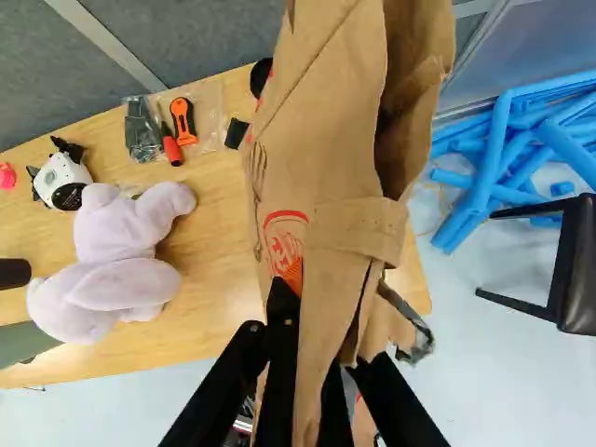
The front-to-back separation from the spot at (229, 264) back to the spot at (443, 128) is 22in.
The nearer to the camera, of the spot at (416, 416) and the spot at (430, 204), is the spot at (416, 416).
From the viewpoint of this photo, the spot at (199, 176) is 19in away.
